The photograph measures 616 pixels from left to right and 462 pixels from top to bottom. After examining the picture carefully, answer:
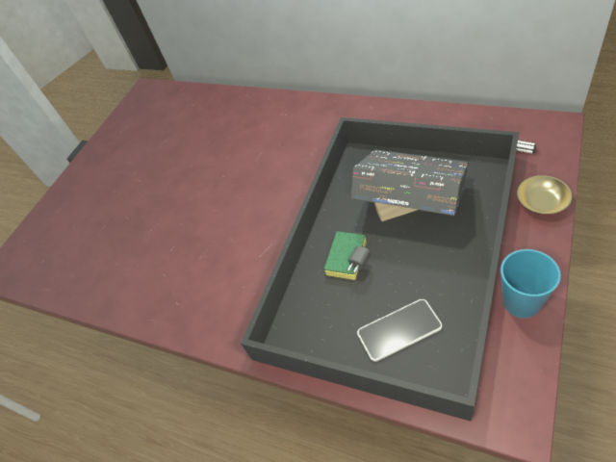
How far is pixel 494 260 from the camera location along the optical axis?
895 millimetres

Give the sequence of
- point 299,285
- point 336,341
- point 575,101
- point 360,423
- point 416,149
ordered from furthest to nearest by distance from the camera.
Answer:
1. point 360,423
2. point 575,101
3. point 416,149
4. point 299,285
5. point 336,341

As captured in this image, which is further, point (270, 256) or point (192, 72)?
point (192, 72)

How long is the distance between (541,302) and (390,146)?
52.9 cm

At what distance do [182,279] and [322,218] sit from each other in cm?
33.7

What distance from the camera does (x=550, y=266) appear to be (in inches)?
33.48

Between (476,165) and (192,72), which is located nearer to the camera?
(476,165)

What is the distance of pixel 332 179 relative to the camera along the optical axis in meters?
1.188

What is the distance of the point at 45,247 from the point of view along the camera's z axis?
4.073 feet

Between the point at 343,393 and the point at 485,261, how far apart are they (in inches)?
14.77

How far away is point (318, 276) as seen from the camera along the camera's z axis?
103.3 cm

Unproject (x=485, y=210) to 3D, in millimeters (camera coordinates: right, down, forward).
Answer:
(371, -43, 1051)

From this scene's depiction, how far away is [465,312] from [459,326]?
0.032 metres

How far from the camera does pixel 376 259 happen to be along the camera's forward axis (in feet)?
3.380

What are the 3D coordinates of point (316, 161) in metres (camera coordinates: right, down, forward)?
(0.020, -0.172, 1.239)

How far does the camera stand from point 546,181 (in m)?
1.048

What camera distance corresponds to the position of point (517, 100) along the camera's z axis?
137.4 cm
